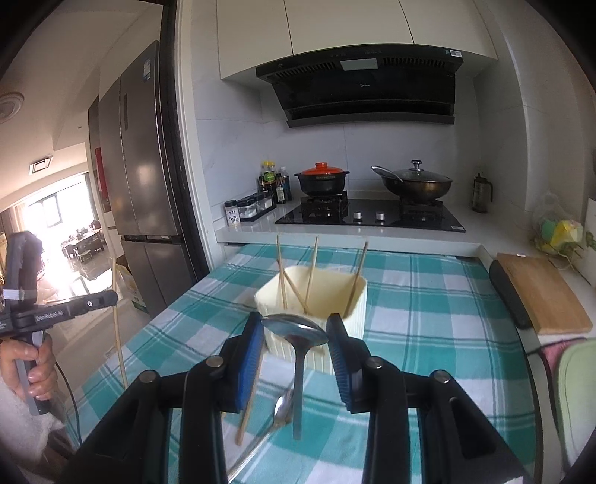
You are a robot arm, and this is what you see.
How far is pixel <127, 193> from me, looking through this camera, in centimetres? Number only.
106.3

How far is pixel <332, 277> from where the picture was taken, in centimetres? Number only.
40.8

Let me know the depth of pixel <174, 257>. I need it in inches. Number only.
42.1

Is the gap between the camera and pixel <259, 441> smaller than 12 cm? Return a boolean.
False

